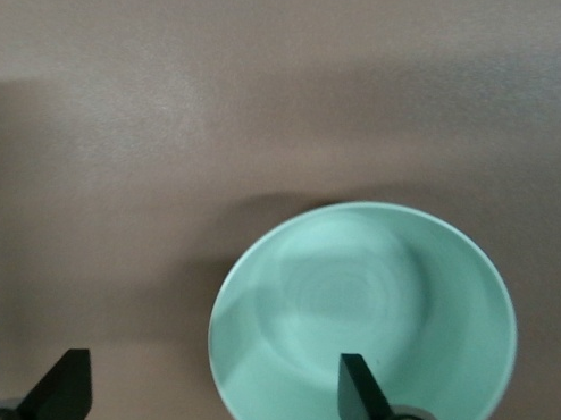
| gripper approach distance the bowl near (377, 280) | 48 millimeters |
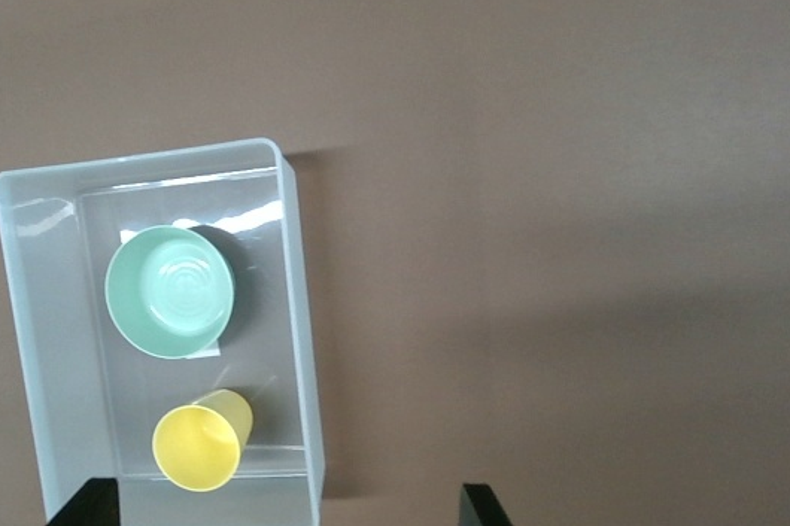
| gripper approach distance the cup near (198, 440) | 366 millimeters |
